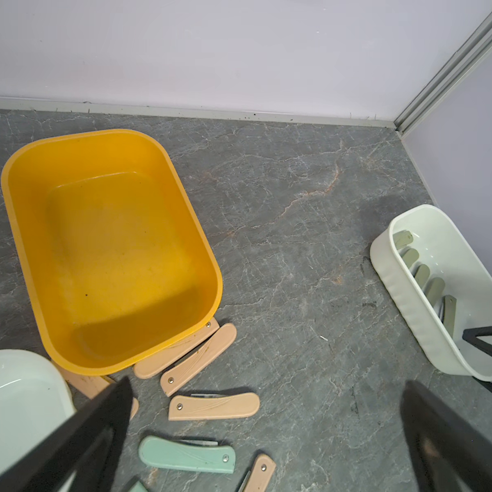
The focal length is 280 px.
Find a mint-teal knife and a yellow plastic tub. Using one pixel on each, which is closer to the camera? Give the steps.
Mint-teal knife: pixel (176, 455), depth ≈ 27.4 cm
Yellow plastic tub: pixel (121, 270), depth ≈ 33.3 cm
Compare the depths: 27.4 < 33.3
Closer to the camera: mint-teal knife
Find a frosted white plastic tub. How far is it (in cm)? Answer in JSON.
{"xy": [447, 253], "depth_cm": 48.3}
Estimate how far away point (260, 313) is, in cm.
37.0
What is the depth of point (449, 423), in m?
0.073
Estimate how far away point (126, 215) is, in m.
0.361
